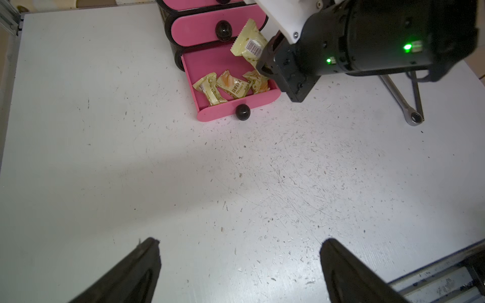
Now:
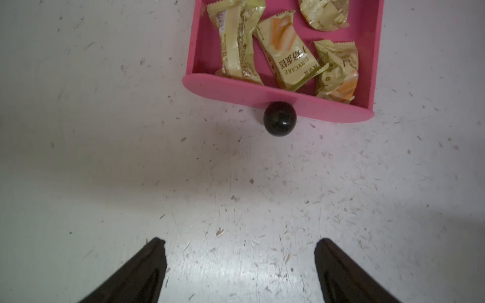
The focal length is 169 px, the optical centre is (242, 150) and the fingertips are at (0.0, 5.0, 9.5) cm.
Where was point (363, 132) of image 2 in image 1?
[286, 100]
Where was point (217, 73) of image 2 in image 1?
[209, 106]
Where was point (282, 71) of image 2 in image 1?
[234, 93]
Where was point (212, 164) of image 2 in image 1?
[223, 147]
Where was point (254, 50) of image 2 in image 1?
[219, 91]
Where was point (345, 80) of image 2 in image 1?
[261, 83]
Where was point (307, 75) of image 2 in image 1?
[246, 89]
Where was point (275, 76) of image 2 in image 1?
[233, 97]
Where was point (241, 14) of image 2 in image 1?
[209, 81]
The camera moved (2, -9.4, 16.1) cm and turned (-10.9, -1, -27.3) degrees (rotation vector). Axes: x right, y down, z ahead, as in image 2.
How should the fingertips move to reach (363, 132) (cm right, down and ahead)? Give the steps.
In image 1: (286, 100)
Lens distortion: small
With the camera's turn undone = (286, 100) rotated by (10.9, 1, 27.3) degrees = (319, 93)
Disparity in x = 319 - 363 = -44 px
Pixels from centre = 319 - 242 = 77 px
Depth = (focal length * move right - pixels from centre * move ahead) / disparity = (169 * 2 - 77 * 16.1) / (-44) = (338 - 1239.7) / (-44) = -901.7 / (-44) = 20.5 cm
Right of the camera = (x - centre x) * depth / focal length = (363 - 242) * 20.5 / 169 = 14.7 cm
Down from the camera = (y - centre y) * depth / focal length = (132 - 150) * 20.5 / 169 = -2.2 cm
From the fingertips = (right, down, depth) - fingertips = (14.7, -2.2, 20.5) - (0.0, 5.0, 9.5) = (14.7, -7.2, 11.0) cm
Between the fingers? no
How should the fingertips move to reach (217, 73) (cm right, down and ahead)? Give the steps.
In image 1: (209, 106)
Lens distortion: small, but non-square pixels can throw off triangulation
Estimated depth ≈ 15.3 cm
Right of the camera ≈ -2.2 cm
Down from the camera ≈ -6.6 cm
From the fingertips = (right, down, depth) - fingertips = (-2.2, -6.6, 15.3) - (0.0, 5.0, 9.5) = (-2.2, -11.6, 5.8) cm
Between the fingers? no
